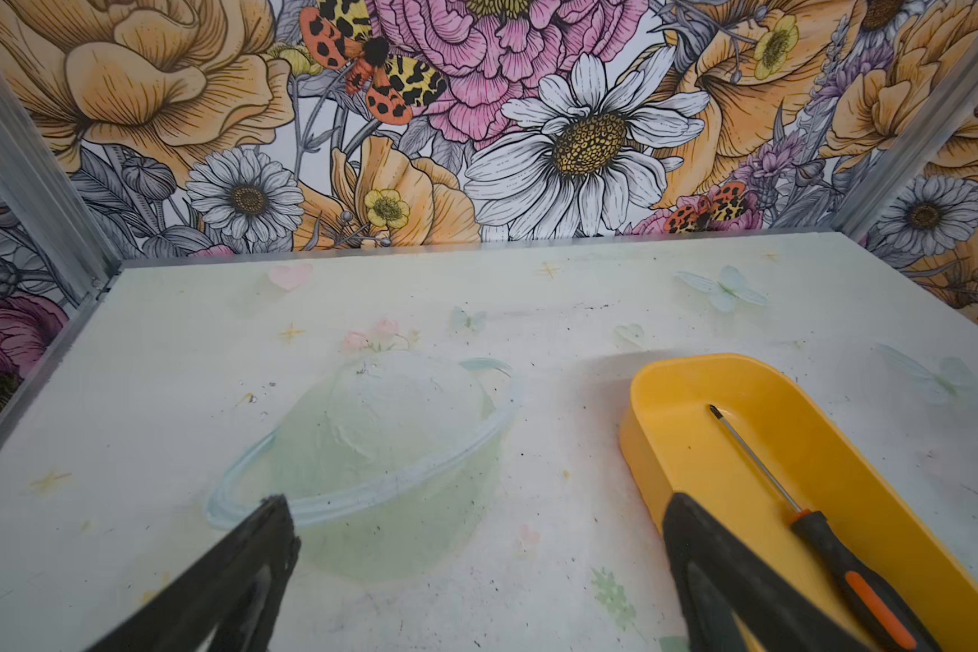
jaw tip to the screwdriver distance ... 34.9 cm.
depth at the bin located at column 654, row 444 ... 28.3 cm.
